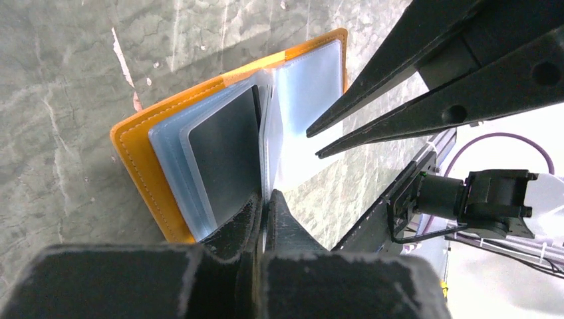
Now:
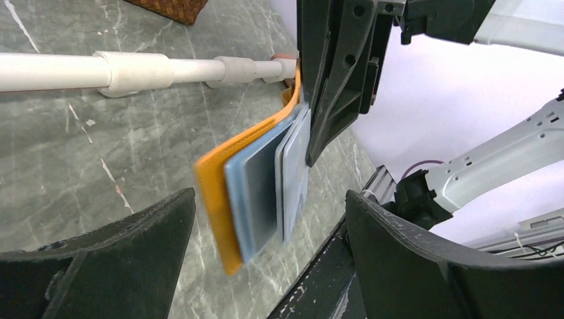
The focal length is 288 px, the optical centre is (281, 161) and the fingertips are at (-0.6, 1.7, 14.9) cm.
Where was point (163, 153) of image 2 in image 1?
[227, 43]
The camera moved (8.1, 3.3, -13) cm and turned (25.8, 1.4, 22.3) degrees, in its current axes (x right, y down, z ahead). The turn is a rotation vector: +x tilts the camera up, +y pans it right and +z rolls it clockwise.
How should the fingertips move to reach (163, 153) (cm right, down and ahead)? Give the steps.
Same point in image 1: (227, 43)
Lens distortion: small
Corrected for the turn = (227, 43) rotated by (-25.8, -1.4, -22.3) degrees = (209, 204)
Parallax in y = 204 − 153 = 51 px
Pixels from centre = 204 − 161 = 43 px
Depth = (focal length × move down − pixels from centre × move ahead) ÷ parallax = (288 × 3.3 − 43 × (-13)) ÷ 51 = (950.4 − (-559)) ÷ 51 = 1509.4 ÷ 51 = 29.6 cm
Right of the camera = (x − centre x) × depth ÷ focal length = (163 − 281) × 29.6 ÷ 288 = -12.1 cm
Down from the camera = (y − centre y) × depth ÷ focal length = (153 − 161) × 29.6 ÷ 288 = -0.8 cm
From the fingertips = (right, down, depth) − fingertips = (-12.1, -0.8, 29.6) − (-0.6, 1.7, 14.9) = (-11.5, -2.5, 14.7) cm
Between the fingers? no
